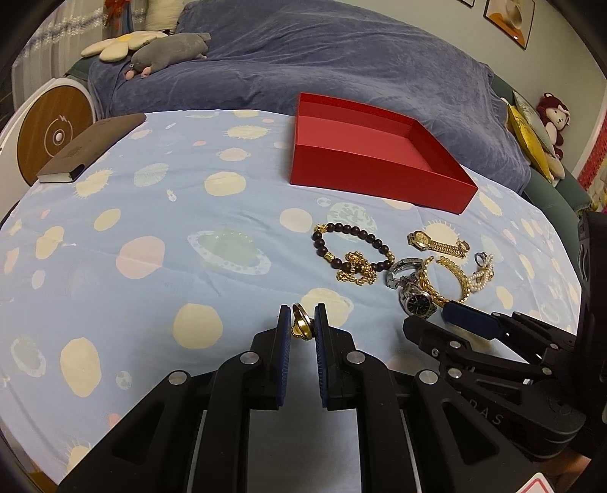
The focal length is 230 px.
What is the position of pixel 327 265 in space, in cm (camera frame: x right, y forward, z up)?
(1.8, 18.9, -0.9)

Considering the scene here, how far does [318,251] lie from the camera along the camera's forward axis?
0.630ft

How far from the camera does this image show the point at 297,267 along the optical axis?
182 millimetres

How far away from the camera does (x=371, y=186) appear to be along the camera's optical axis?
9.78 inches

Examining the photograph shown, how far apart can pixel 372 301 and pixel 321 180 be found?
0.457 ft

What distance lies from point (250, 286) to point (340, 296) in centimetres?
6.7

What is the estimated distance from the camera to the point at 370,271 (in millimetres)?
185

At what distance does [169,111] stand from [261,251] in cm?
41.8

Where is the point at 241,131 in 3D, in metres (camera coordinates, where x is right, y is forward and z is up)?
(-0.097, 0.317, 0.190)

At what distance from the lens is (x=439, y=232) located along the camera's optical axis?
0.243 m

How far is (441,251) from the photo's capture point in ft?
0.737

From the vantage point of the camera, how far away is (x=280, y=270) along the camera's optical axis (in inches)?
7.00

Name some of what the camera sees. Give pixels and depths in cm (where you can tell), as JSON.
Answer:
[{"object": "blue-covered sofa", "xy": [323, 65], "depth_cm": 84.1}, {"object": "gold ring", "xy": [302, 327]}, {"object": "brown notebook", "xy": [91, 148]}]

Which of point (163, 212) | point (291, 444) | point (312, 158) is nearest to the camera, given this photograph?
point (291, 444)

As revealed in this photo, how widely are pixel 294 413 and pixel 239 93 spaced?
0.905 m

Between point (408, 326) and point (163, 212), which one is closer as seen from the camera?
point (408, 326)

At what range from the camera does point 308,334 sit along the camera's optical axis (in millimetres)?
121

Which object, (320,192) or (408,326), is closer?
(408,326)
